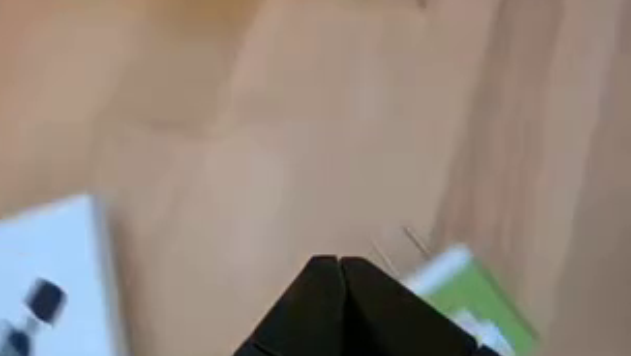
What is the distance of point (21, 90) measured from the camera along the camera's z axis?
0.272 meters

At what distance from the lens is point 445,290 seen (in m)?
0.216

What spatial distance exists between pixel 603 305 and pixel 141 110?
188mm

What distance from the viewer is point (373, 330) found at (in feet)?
0.260

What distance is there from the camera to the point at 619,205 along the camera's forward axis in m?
0.256

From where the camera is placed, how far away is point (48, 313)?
0.219m

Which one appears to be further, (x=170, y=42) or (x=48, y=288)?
(x=170, y=42)

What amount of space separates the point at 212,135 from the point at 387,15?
8.8cm

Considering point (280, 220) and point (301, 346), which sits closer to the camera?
point (301, 346)

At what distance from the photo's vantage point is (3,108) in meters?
0.270

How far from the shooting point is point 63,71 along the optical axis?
0.275 m

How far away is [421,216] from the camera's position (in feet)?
0.837

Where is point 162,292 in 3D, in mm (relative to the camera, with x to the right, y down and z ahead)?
(-58, 43, 246)

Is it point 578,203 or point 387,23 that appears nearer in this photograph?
point 578,203

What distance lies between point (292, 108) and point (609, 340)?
14.2 centimetres

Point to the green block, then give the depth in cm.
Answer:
(472, 303), 21.4 cm

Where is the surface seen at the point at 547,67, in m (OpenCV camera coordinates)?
(0.090, -0.044, 0.272)

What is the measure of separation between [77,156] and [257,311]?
96 mm
